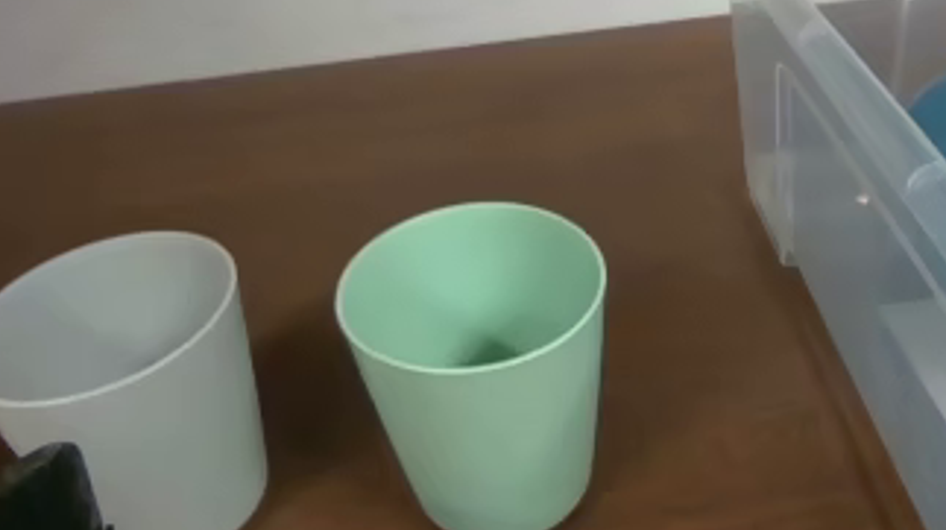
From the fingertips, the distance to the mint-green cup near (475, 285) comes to 22.2cm.
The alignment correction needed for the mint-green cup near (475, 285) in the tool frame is 3.0cm left and 10.5cm down.
